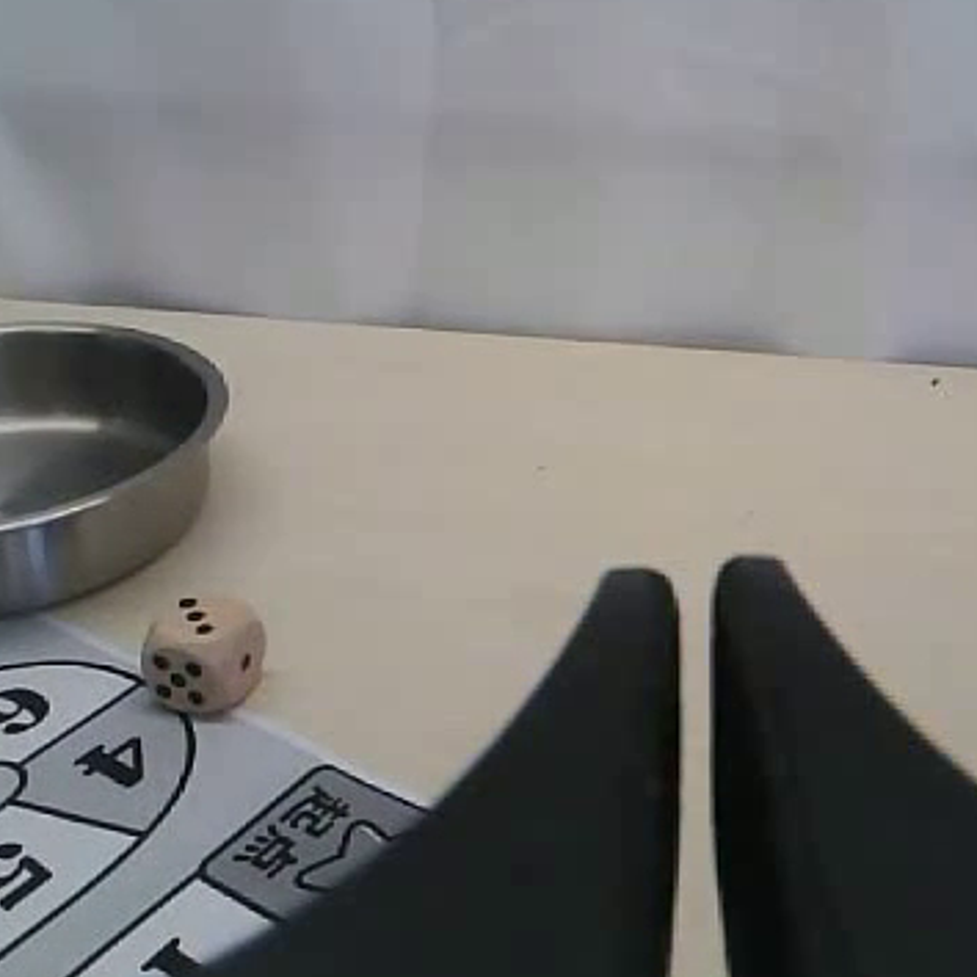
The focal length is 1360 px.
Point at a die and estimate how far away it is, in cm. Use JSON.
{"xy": [205, 647], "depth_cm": 43.0}
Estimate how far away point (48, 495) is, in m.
0.558
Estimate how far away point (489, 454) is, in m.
0.609
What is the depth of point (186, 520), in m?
0.530
